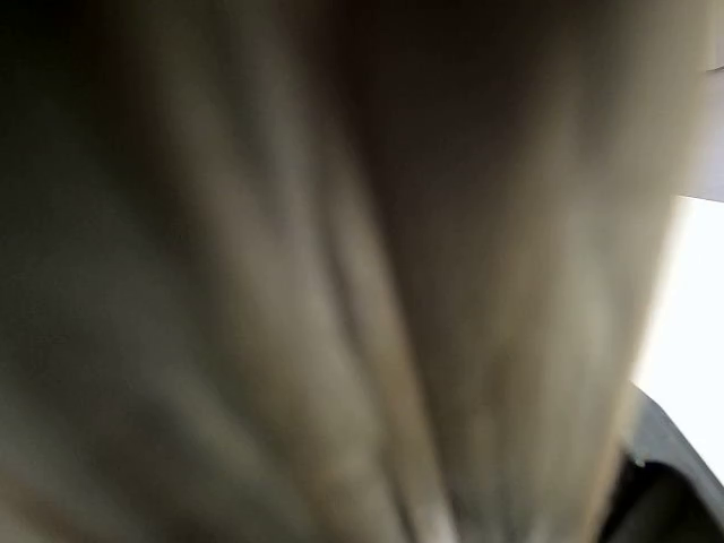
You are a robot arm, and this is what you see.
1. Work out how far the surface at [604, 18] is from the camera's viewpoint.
Looking through the camera, the surface at [604, 18] is about 6.8 cm away.
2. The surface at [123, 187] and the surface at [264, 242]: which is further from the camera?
Measured from the camera, the farther of the surface at [123, 187] and the surface at [264, 242] is the surface at [123, 187].
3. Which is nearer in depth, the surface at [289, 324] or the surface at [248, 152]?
Of the surface at [289, 324] and the surface at [248, 152], the camera is closer to the surface at [248, 152].
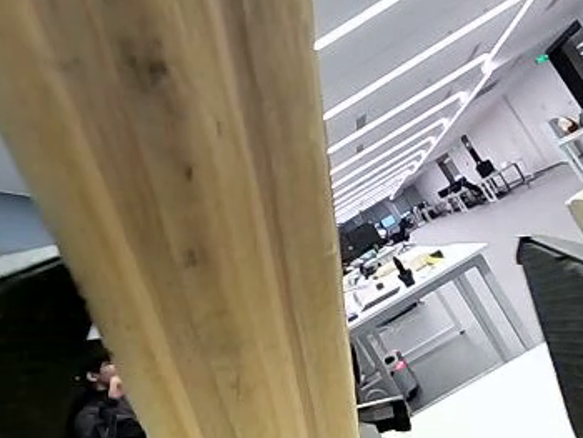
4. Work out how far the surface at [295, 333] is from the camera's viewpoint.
Looking through the camera, the surface at [295, 333] is about 7.9 cm away.
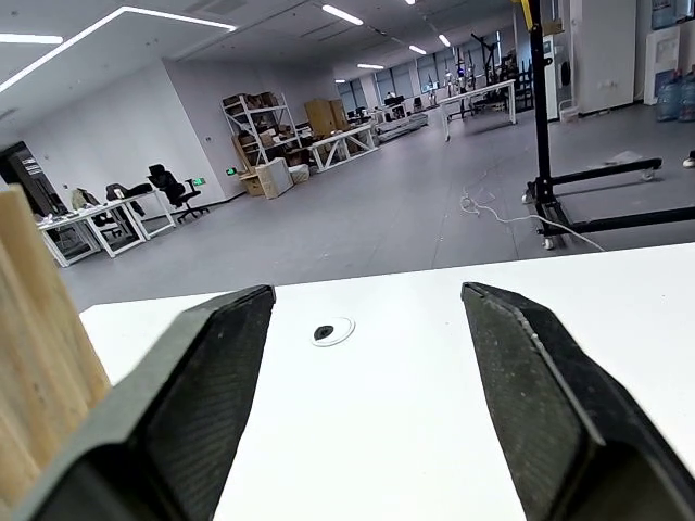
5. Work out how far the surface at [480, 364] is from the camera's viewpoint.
Looking through the camera, the surface at [480, 364] is about 9.1 cm away.
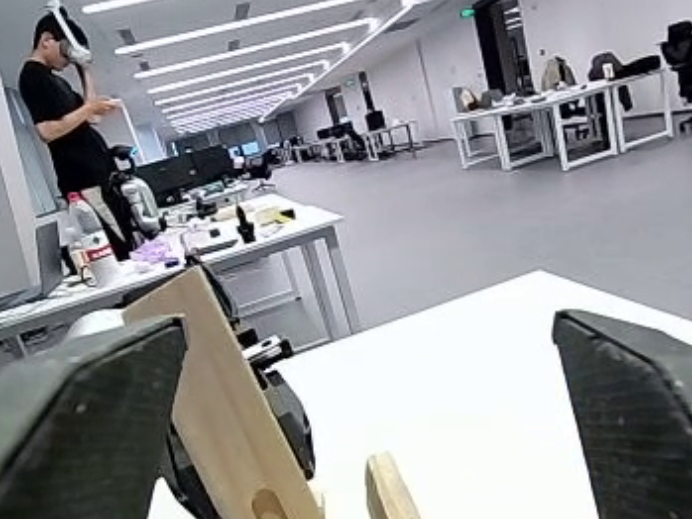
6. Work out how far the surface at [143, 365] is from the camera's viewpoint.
Looking through the camera, the surface at [143, 365] is about 8.7 cm away.
